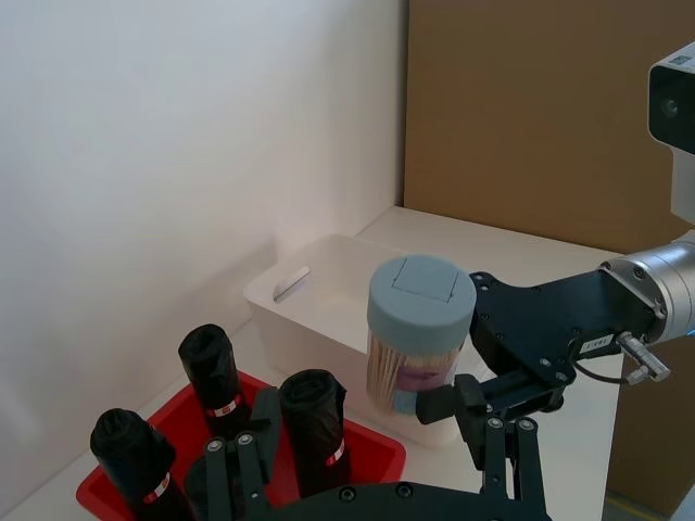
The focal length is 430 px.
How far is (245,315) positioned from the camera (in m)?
0.656

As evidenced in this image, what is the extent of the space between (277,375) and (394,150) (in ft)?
1.890

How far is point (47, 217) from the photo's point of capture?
386mm

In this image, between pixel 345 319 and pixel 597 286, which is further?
pixel 345 319

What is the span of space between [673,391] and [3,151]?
1.128 metres

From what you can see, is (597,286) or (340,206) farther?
(340,206)

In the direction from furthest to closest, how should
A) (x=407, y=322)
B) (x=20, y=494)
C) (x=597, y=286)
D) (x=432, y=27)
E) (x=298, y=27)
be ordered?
1. (x=432, y=27)
2. (x=298, y=27)
3. (x=20, y=494)
4. (x=597, y=286)
5. (x=407, y=322)

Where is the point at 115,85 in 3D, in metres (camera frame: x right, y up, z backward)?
(-0.225, 0.163, -0.409)

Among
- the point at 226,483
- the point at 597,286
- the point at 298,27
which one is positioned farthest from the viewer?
the point at 298,27

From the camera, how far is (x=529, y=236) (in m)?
0.859

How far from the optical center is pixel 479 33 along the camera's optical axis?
0.761m

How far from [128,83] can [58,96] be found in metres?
0.069

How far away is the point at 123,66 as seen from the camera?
1.348 feet

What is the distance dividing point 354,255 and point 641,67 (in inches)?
21.15

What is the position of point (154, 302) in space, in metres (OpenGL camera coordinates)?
(-0.232, -0.057, -0.509)

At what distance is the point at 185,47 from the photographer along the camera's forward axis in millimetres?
461

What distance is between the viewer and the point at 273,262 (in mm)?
682

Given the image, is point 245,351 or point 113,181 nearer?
point 113,181

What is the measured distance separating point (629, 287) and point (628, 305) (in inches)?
0.65

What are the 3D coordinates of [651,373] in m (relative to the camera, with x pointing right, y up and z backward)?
(0.161, -0.064, -0.227)

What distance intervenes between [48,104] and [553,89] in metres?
0.735

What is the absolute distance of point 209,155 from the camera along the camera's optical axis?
20.68 inches

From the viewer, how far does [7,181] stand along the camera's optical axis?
0.354 meters
